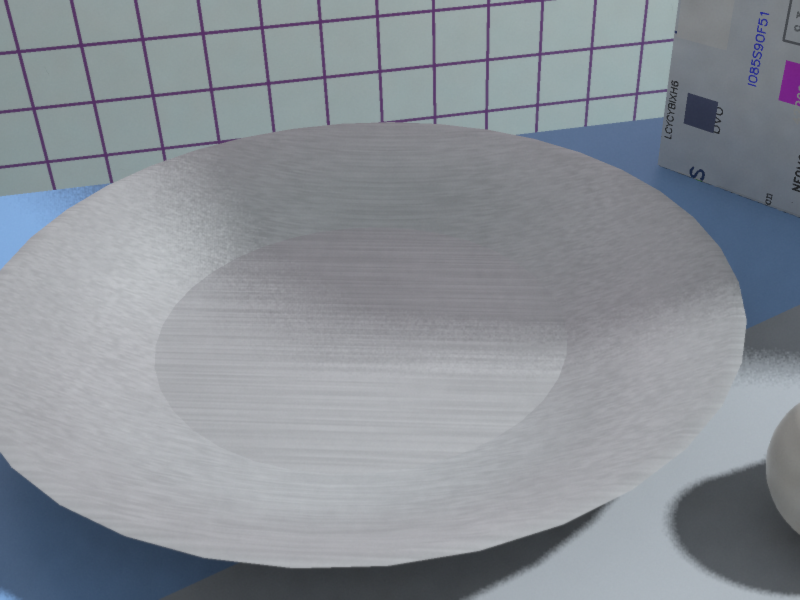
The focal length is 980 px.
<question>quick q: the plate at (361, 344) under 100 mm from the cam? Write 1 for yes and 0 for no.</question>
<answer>0</answer>
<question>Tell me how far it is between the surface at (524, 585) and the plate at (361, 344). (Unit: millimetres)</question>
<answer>87 mm</answer>
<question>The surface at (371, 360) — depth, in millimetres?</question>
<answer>261 mm</answer>
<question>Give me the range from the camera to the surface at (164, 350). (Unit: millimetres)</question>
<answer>267 mm</answer>
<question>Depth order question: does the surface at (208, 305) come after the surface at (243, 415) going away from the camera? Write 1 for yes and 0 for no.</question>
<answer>1</answer>
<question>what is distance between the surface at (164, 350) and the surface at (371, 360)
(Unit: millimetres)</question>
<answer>57 mm</answer>
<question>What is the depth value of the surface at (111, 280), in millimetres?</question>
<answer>284 mm</answer>
